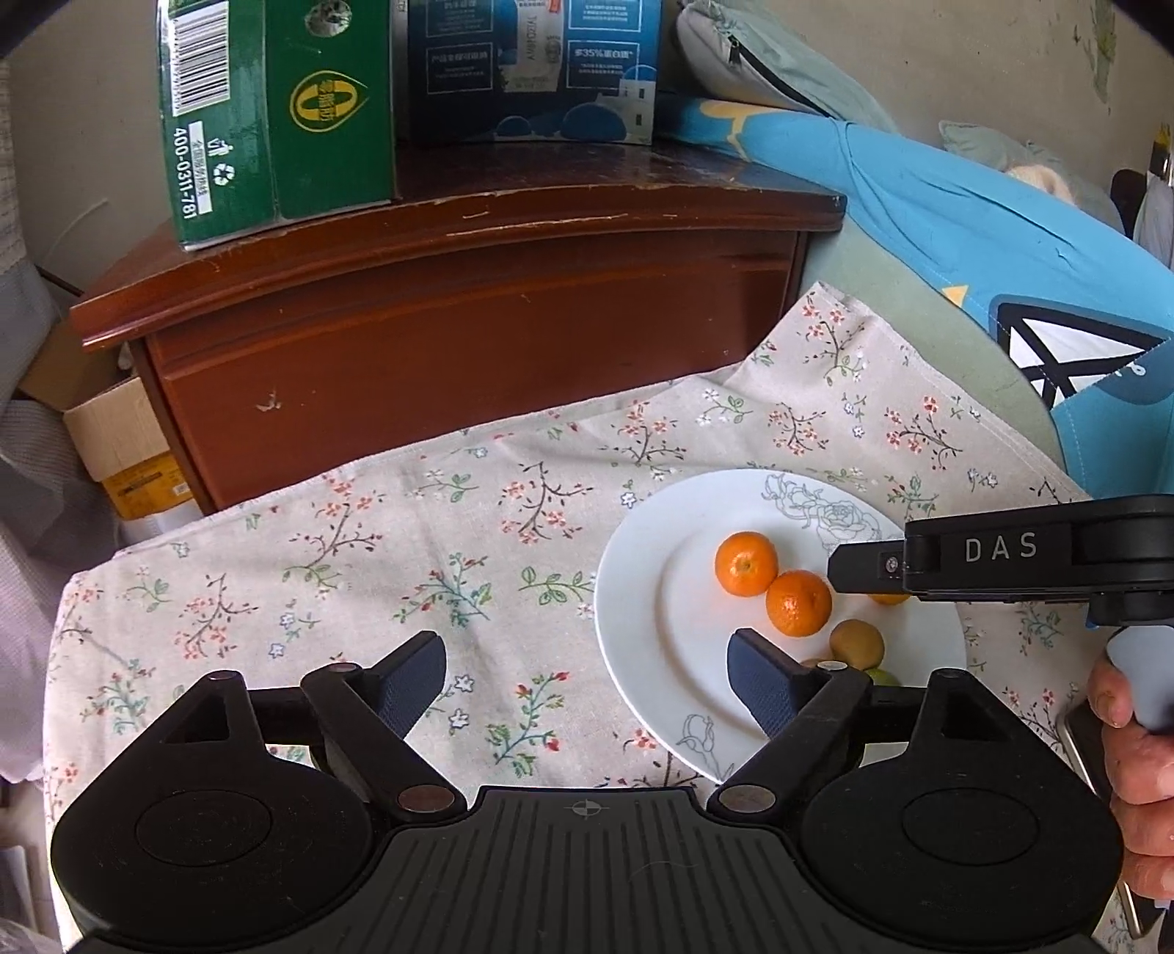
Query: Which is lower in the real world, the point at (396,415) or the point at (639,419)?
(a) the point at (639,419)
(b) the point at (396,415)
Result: a
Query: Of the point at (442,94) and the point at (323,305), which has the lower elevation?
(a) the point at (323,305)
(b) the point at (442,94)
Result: a
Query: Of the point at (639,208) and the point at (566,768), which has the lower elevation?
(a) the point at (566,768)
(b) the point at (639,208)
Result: a
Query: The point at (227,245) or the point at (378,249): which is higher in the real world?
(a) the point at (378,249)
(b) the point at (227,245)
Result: b
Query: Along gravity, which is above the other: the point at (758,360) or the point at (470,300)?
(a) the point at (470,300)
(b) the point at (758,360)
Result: a
